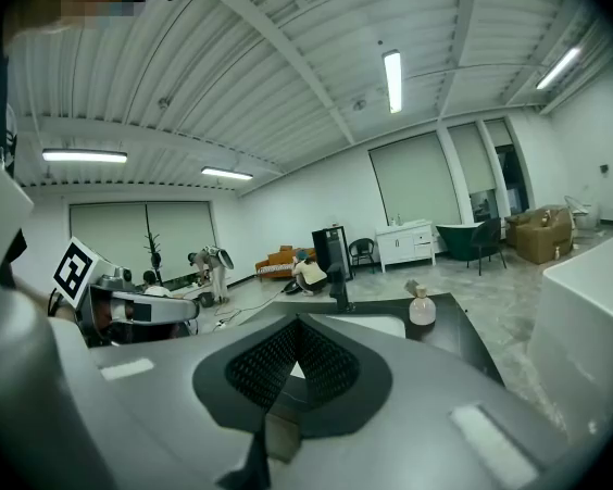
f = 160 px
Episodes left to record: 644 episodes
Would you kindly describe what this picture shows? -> A wide-angle view from a gripper shows a large white room with a few people working on the floor, sofas, chairs, a white cabinet and a dark table holding a small bottle.
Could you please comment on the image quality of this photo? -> The image is somewhat soft, with strong fisheye distortion and dark corners.
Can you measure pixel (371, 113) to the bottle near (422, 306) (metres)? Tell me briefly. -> Close to 3.11 metres.
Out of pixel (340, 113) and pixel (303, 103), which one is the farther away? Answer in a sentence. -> Pixel (340, 113) is more distant.
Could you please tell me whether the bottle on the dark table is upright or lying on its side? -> It is upright.
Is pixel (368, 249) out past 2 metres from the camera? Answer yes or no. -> Yes
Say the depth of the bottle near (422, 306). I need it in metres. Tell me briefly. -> Estimated at 0.37 metres.
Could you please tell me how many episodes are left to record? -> 644 episodes
